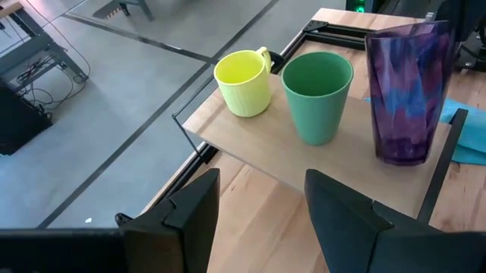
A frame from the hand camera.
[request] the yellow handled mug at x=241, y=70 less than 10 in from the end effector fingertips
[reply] no
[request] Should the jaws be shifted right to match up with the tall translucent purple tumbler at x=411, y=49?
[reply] yes
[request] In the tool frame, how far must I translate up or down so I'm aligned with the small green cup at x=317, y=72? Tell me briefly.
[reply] Go 2.5 cm up.
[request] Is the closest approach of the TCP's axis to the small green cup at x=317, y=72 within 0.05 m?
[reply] no
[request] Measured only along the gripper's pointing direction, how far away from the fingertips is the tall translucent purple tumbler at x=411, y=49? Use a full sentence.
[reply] In the gripper's forward direction, the gap from the tips to the tall translucent purple tumbler at x=411, y=49 measures 15.0 cm.
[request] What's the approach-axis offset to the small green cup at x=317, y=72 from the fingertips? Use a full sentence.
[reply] In the gripper's forward direction, the gap from the tips to the small green cup at x=317, y=72 measures 25.7 cm.
